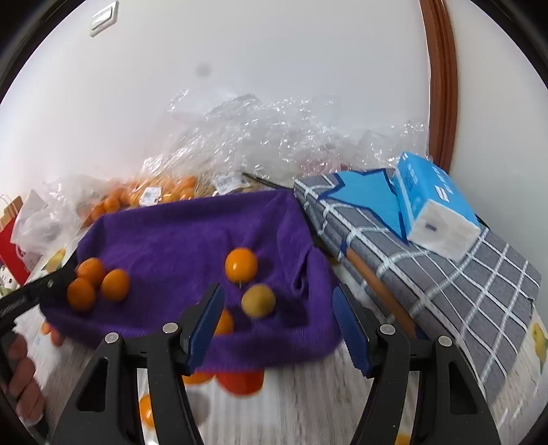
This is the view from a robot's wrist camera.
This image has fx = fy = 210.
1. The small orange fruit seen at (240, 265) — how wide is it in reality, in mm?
Roughly 31 millimeters.
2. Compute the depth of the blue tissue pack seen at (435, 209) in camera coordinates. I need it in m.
Approximately 0.163 meters.
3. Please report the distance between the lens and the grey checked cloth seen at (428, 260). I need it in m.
Depth: 0.172 meters.
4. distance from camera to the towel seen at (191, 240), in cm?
Around 26.1 centimeters.
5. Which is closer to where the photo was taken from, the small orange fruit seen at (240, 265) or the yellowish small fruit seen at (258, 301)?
I'd say the yellowish small fruit.
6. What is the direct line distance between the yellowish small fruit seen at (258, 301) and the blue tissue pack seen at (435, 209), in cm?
Straight line: 18.5 centimeters.
